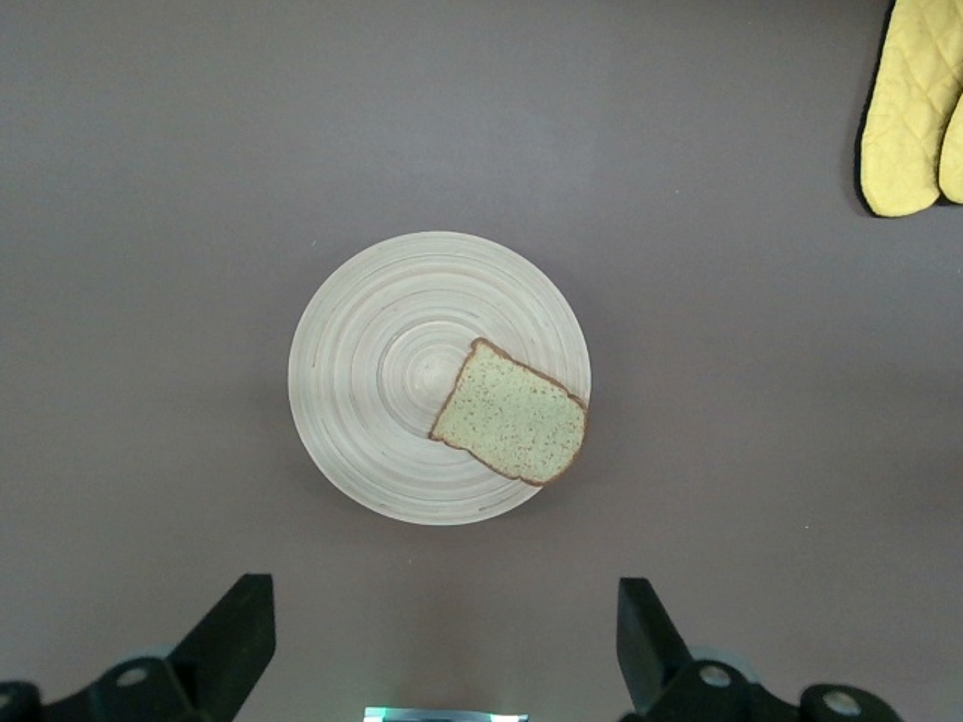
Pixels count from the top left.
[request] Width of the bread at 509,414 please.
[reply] 14.1 cm
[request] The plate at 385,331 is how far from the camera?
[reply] 59.3 cm
